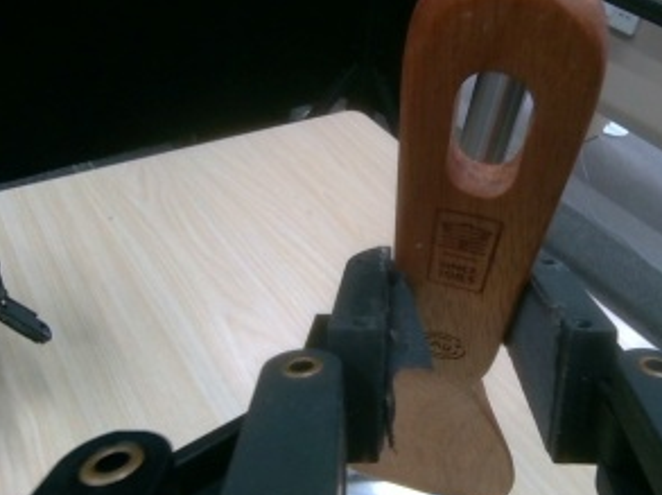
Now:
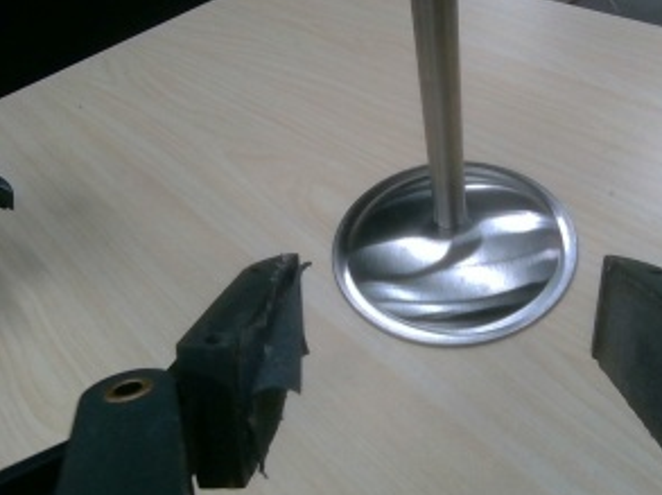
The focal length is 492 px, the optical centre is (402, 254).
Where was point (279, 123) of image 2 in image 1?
[276, 298]
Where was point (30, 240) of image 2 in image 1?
[41, 359]
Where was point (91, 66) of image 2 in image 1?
[127, 172]
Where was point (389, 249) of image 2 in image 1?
hidden
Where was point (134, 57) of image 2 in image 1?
[167, 176]
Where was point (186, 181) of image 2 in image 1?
[187, 337]
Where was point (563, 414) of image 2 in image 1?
out of view
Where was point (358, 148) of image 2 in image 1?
hidden
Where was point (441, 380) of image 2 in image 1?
out of view
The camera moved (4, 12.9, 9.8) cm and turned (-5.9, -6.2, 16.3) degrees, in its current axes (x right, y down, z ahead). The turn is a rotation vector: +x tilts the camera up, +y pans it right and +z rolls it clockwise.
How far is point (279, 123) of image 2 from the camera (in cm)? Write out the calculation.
Match in image 1: (276, 298)
Lens distortion: small
Without the rotation = (276, 298) rotated by (5.9, 6.2, -16.3) degrees = (341, 273)
Parallax in y = 273 - 123 = 150 px
Pixels from centre = 273 - 254 = 19 px
Depth = (focal length · move down - pixels from centre · move ahead) / parallax = (492 · 12.9 - 19 · 9.8) / 150 = (6346.8 - 186.2) / 150 = 6160.6 / 150 = 41.1 cm
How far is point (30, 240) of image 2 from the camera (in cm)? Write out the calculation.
Match in image 1: (41, 359)
Lens distortion: small
Without the rotation = (41, 359) rotated by (5.9, 6.2, -16.3) degrees = (156, 383)
Parallax in y = 383 - 240 = 143 px
Pixels from centre = 383 - 254 = 129 px
Depth = (focal length · move down - pixels from centre · move ahead) / parallax = (492 · 12.9 - 129 · 9.8) / 143 = (6346.8 - 1264.2) / 143 = 5082.6 / 143 = 35.5 cm
